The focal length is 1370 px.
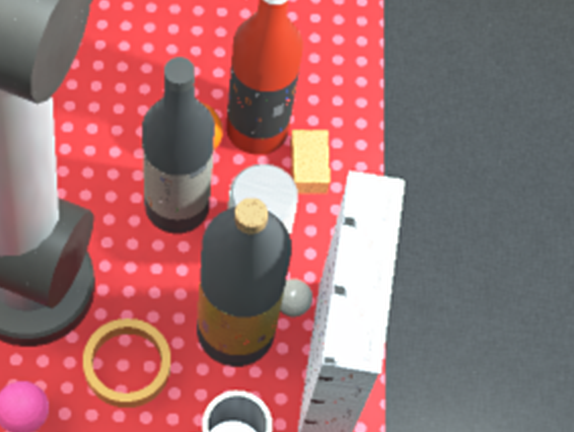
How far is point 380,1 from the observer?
5.687 feet

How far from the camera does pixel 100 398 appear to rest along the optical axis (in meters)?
1.481

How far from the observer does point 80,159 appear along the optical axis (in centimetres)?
160.6

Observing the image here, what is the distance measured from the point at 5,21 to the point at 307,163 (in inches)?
24.04

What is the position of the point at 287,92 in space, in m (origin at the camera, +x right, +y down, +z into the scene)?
(0.000, -0.136, 1.510)

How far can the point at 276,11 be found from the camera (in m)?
1.392

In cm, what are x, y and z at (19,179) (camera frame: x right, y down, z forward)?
(-24.2, -3.3, 123.6)

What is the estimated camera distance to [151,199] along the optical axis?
152.2 centimetres

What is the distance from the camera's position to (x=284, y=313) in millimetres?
1521

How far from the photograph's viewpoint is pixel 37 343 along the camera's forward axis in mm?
1493

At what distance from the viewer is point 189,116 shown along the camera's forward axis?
1375 millimetres

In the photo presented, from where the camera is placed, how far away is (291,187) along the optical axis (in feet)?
4.885

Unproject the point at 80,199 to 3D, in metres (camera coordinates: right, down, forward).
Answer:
(-0.240, -0.019, 1.584)
